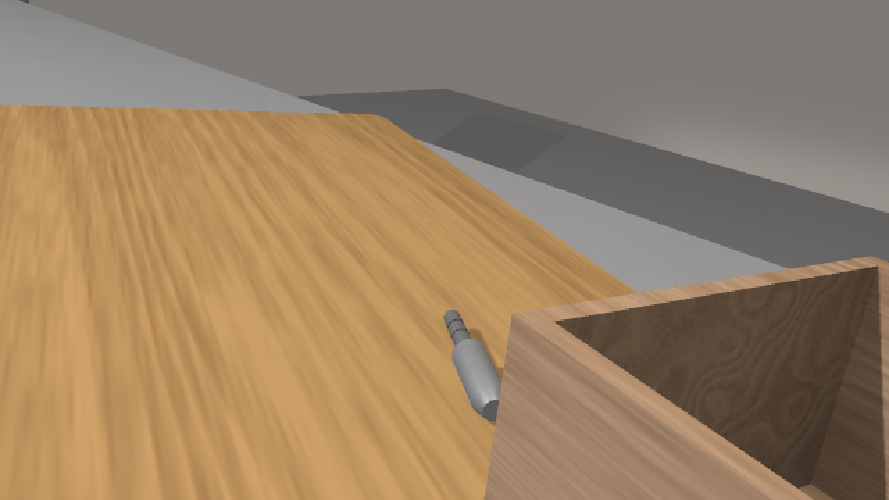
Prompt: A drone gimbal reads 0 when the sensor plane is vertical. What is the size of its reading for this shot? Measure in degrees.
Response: 20

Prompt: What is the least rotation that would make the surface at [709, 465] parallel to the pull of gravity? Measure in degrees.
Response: 1

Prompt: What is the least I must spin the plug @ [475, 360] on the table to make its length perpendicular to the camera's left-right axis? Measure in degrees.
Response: 13

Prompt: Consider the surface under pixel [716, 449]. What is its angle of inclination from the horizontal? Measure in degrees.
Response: 1

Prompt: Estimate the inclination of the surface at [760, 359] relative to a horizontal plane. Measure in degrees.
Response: 90

